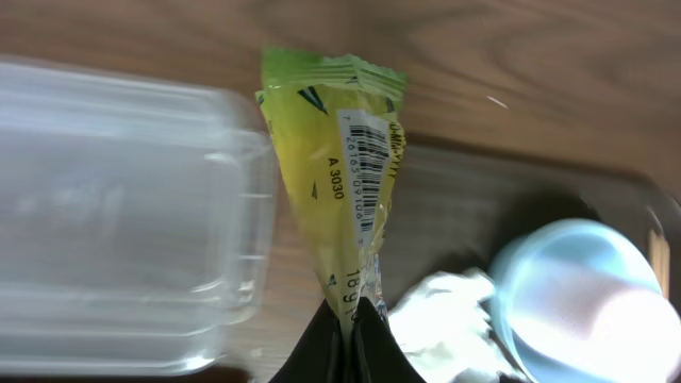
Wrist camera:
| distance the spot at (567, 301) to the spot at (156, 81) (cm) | 33.0 |
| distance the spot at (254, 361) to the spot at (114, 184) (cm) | 16.6 |
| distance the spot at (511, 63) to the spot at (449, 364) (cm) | 25.6 |
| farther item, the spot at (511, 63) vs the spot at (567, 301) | spot at (511, 63) |
